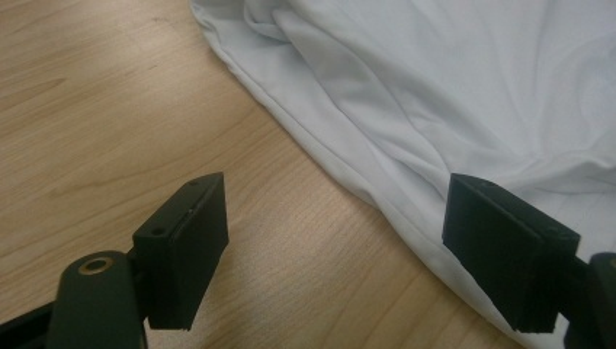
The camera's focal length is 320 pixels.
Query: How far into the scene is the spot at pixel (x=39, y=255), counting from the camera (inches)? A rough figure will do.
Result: About 4 in.
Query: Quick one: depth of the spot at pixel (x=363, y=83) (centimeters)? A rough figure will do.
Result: About 14 cm.
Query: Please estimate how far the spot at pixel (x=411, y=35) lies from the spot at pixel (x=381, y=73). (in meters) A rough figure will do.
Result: About 0.05 m.
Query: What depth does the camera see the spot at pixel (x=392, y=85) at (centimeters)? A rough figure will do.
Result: About 14 cm.
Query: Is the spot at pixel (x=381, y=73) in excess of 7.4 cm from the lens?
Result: Yes.
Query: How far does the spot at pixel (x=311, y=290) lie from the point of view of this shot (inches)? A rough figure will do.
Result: About 4 in.
